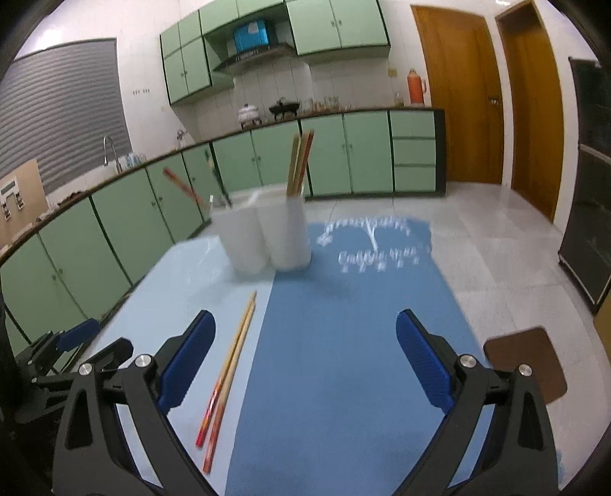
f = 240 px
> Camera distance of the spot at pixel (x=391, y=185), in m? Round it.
Roughly 1.83 m.
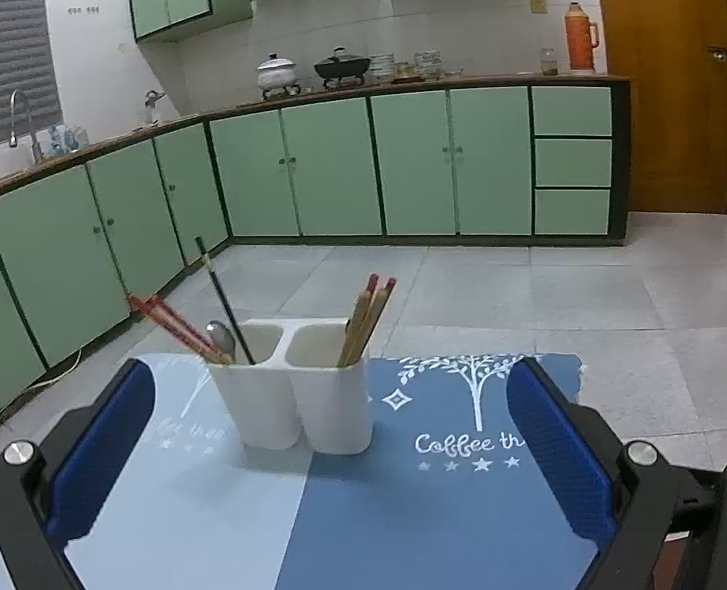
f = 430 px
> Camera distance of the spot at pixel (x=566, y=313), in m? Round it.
Roughly 1.43 m.
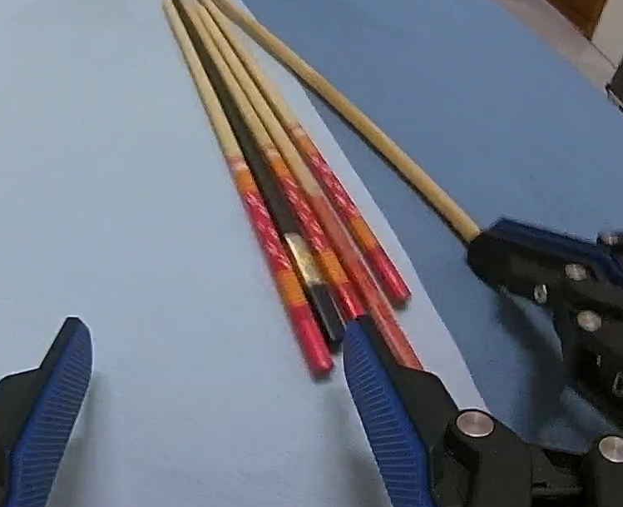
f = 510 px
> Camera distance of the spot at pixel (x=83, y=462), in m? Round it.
Roughly 0.11 m.
